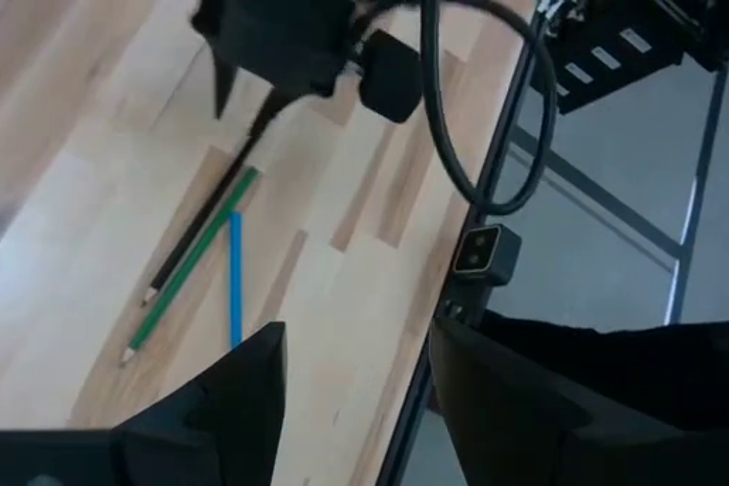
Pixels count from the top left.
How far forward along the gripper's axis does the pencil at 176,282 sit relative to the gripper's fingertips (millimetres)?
~209 millimetres
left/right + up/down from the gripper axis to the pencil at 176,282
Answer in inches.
Left by 4.4 inches, down by 2.9 inches
